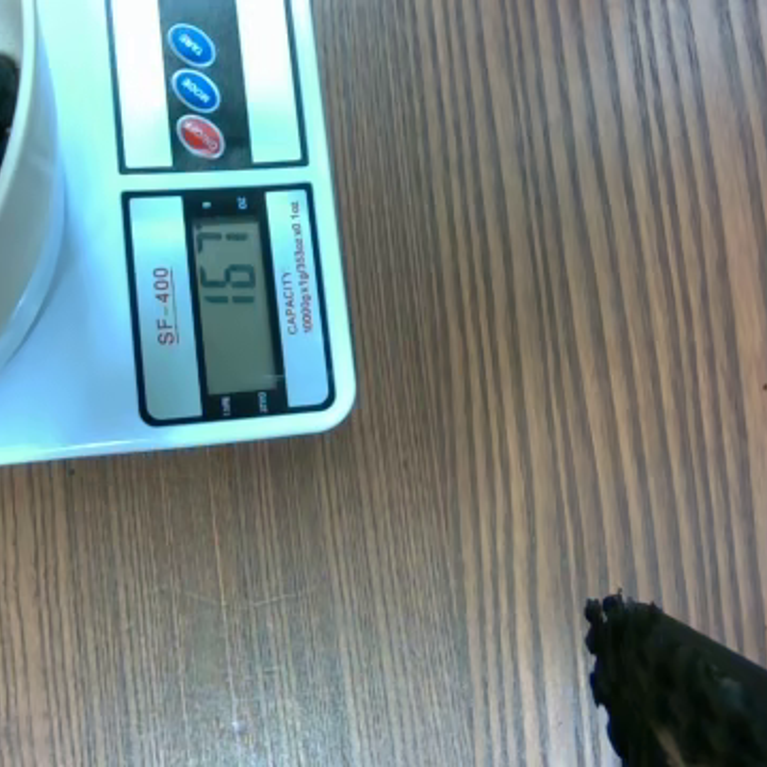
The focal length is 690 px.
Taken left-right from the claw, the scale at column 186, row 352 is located 2.9 cm to the left.
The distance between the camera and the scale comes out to 19.8 cm.
